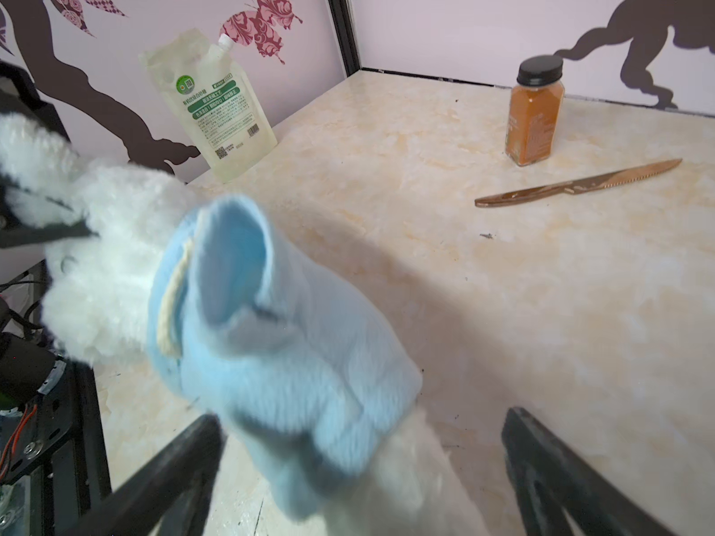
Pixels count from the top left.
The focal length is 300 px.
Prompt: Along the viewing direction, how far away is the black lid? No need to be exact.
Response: 32 centimeters

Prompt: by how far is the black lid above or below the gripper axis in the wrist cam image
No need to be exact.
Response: up by 11 centimeters

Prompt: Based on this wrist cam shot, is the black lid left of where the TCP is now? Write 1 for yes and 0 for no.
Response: 0

